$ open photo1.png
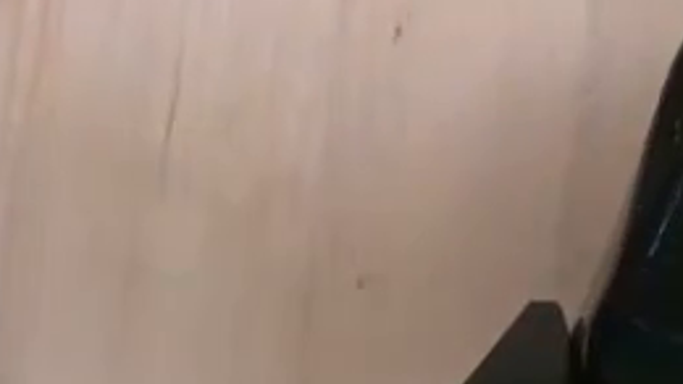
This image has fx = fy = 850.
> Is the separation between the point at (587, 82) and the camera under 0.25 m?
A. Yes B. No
A.
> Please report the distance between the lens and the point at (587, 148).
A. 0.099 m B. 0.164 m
B.
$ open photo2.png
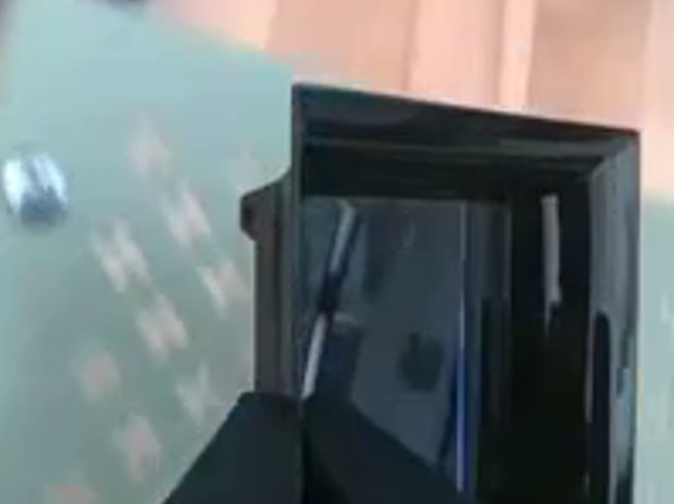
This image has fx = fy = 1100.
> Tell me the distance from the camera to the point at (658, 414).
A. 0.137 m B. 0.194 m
B.
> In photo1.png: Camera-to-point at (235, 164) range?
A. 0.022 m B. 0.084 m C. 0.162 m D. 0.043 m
C.
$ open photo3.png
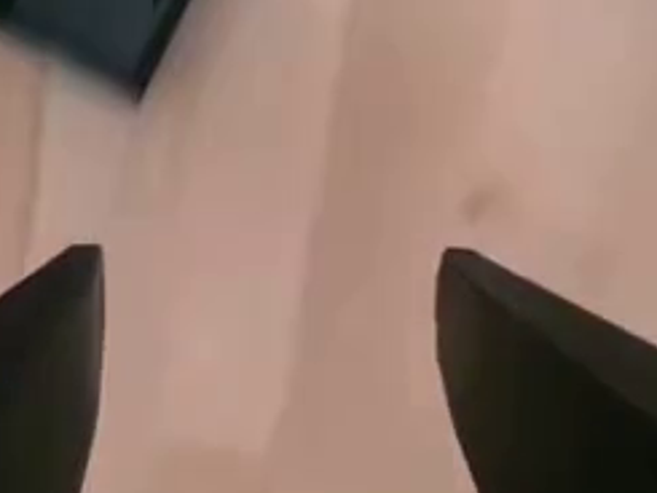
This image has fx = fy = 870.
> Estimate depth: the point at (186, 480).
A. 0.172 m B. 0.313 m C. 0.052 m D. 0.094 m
B.
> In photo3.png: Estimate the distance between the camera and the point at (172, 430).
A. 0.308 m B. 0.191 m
A.
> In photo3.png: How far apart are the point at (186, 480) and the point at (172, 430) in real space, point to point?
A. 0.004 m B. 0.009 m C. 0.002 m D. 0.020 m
D.
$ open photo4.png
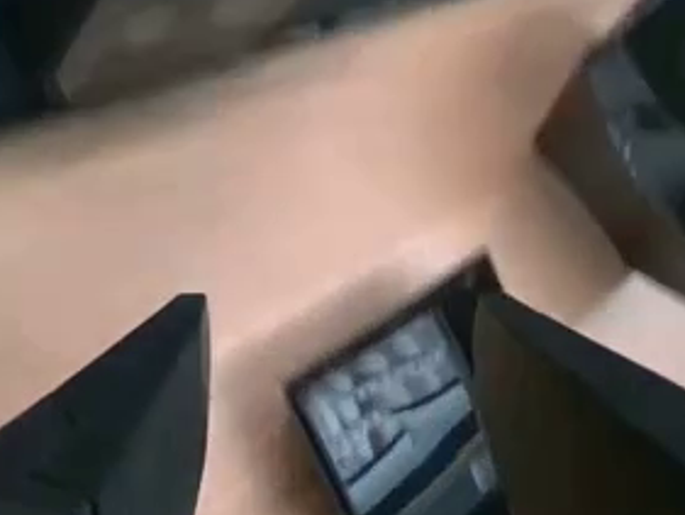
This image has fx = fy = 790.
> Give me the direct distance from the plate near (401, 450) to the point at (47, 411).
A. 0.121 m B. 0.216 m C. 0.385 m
A.
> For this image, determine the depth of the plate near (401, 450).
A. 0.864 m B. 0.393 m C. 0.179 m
C.
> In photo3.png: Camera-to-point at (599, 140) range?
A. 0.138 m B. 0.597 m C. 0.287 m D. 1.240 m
C.
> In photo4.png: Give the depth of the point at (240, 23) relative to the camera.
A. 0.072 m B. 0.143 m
B.
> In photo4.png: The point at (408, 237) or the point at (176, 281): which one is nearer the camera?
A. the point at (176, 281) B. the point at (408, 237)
A.
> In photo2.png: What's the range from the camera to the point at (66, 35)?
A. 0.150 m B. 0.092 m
A.
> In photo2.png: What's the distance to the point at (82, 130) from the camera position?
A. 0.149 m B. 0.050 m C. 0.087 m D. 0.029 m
A.
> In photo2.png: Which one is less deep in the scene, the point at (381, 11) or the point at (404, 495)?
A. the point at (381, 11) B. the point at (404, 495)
B.
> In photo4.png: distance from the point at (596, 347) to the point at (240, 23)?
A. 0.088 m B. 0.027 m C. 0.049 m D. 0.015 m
A.
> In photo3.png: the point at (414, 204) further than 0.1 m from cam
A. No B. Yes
B.
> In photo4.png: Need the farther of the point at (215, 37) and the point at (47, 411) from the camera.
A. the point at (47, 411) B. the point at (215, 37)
B.
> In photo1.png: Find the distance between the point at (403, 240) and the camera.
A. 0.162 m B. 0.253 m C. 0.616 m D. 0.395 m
A.
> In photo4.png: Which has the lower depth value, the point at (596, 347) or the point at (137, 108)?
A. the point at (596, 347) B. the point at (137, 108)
A.
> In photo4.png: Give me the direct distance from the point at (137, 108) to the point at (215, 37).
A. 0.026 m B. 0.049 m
A.
